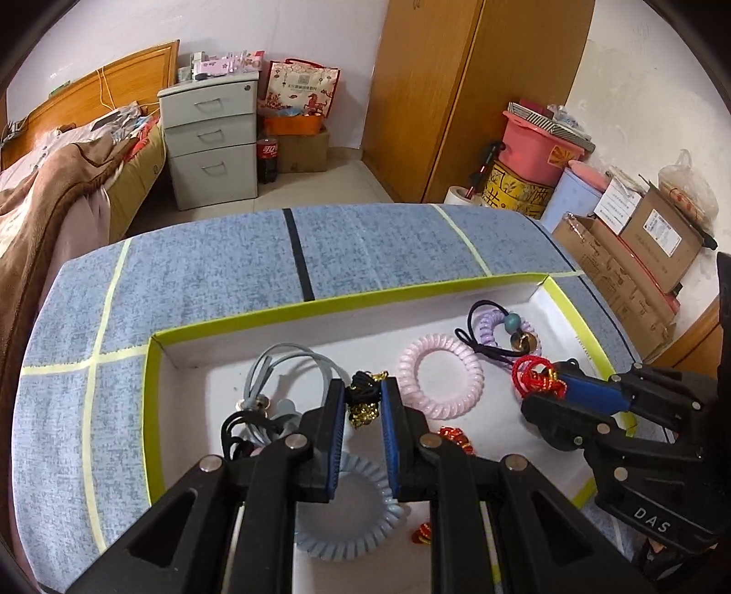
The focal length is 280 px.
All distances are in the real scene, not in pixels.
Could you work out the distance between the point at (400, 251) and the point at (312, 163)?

134.8 cm.

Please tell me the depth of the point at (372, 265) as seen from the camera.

20.5 cm.

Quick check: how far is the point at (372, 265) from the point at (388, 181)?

123.1 cm.

